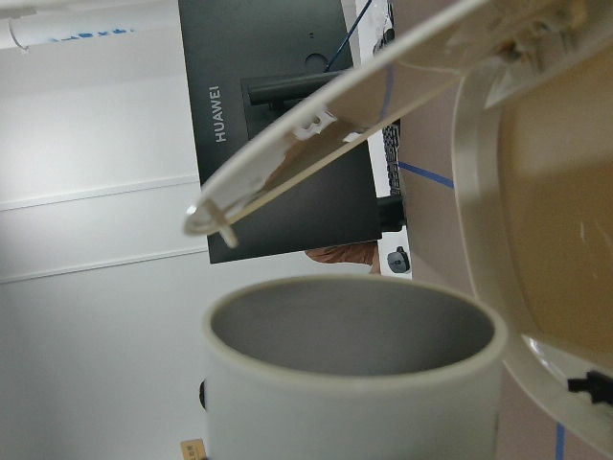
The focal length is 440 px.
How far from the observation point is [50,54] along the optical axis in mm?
2400

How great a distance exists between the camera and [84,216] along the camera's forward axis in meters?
2.601

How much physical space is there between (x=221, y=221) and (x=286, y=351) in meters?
0.050

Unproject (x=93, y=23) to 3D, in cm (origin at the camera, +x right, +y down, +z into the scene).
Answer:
(-99.1, -94.8, 204.1)

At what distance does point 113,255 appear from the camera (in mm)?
2666

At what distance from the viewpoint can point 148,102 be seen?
249.0 centimetres

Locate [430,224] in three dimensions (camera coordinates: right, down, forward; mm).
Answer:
(177, -5, 637)

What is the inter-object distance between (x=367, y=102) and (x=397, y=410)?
9.6 centimetres

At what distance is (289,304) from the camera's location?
15.4 centimetres

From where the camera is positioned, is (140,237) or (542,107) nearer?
(542,107)

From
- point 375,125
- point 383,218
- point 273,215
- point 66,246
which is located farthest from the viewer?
point 66,246

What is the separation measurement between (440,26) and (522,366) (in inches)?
4.82

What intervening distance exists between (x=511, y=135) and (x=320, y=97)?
0.087 metres

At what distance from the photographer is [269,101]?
0.759 meters

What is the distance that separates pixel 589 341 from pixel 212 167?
0.709 metres

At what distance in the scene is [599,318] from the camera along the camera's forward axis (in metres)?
0.170

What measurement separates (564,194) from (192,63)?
30.73 inches

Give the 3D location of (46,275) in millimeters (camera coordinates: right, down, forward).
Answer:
(-1567, 282, 2652)

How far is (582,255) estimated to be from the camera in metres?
0.175

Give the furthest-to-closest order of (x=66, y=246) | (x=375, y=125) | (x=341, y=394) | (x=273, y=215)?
1. (x=66, y=246)
2. (x=273, y=215)
3. (x=375, y=125)
4. (x=341, y=394)

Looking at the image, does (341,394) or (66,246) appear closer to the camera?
(341,394)

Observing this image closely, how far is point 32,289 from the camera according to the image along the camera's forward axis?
2.663 m

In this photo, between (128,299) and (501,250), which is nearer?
(501,250)
